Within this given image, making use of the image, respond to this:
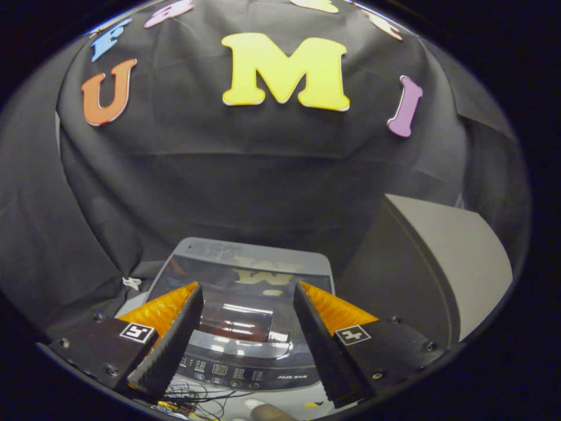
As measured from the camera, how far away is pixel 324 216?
0.72 m

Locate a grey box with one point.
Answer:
(436, 263)

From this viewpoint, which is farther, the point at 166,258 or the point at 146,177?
the point at 166,258

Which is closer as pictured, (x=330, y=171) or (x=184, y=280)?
(x=184, y=280)

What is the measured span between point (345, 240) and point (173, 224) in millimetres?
751

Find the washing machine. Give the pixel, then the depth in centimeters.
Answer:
(243, 327), 25.9 centimeters

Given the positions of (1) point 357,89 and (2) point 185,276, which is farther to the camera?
(1) point 357,89

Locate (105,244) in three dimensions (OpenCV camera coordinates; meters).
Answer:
(-0.893, 0.203, 0.637)

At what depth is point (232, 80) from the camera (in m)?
0.39

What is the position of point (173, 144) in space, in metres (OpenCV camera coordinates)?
(-0.331, -0.246, 0.490)

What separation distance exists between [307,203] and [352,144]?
11.29 inches

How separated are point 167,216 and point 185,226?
9.3 cm

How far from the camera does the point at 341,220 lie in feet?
2.42

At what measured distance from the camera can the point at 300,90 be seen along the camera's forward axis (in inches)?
16.43

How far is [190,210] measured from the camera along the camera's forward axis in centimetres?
66.1

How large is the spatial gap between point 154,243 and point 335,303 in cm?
93.9

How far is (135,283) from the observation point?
0.80 m

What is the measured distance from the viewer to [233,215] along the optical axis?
689 millimetres

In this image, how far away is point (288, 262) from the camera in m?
0.36
